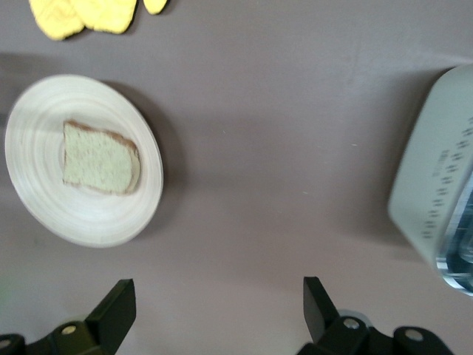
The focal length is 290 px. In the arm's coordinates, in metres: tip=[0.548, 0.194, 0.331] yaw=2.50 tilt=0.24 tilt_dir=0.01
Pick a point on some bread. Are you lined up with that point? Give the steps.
Bread: pixel (102, 163)
Where the gripper would land: (268, 163)
Error right in the picture ≈ -0.281 m
Error up in the picture ≈ 0.002 m
Picture right, in the arm's axes = (cos(yaw), sin(yaw)) = (cos(2.50), sin(2.50)) = (-0.801, 0.598)
Picture up, in the arm's axes = (-sin(yaw), cos(yaw)) = (-0.598, -0.801)
Move = error right × picture right + error up × picture up = -0.281 × (-0.801, 0.598) + 0.002 × (-0.598, -0.801) = (0.224, -0.170) m
Goal = tip + move = (0.548, 0.194) + (0.224, -0.170) = (0.772, 0.024) m
Distance to move = √(0.224² + (-0.170)²) = 0.281 m
Lined up (within 0.02 m)? 0.281 ≥ 0.02, so no
